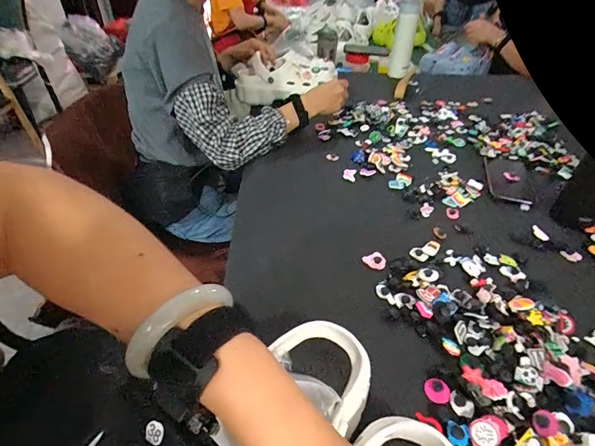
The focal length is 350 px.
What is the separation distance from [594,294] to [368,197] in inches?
13.68

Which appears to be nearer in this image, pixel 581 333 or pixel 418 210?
pixel 581 333

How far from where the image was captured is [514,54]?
4.547ft

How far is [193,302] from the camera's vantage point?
0.203m

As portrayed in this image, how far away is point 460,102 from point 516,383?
856 mm

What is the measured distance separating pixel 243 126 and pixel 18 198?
0.551 meters

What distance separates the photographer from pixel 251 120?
745 mm

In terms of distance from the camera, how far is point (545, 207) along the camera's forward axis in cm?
61.8

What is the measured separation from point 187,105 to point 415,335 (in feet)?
1.965

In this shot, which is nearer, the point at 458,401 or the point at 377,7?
the point at 458,401

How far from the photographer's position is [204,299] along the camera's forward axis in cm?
20.7

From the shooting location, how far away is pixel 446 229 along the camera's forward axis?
57.0 centimetres

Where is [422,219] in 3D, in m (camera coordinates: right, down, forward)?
(0.210, -0.007, 0.594)

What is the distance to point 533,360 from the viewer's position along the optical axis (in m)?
0.383

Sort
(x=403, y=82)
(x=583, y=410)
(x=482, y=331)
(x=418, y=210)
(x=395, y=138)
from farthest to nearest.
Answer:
(x=403, y=82)
(x=395, y=138)
(x=418, y=210)
(x=482, y=331)
(x=583, y=410)

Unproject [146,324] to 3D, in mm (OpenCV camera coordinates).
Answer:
(-82, 55, 191)

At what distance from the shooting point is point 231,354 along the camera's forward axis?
0.186 m

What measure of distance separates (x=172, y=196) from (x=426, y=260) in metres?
0.734

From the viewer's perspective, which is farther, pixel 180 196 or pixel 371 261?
pixel 180 196

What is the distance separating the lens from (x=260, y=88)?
3.060ft

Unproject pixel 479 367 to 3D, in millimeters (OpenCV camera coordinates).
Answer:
(200, 159, 387)

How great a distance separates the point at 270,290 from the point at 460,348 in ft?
0.811

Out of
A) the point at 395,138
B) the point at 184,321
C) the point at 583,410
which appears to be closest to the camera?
the point at 184,321
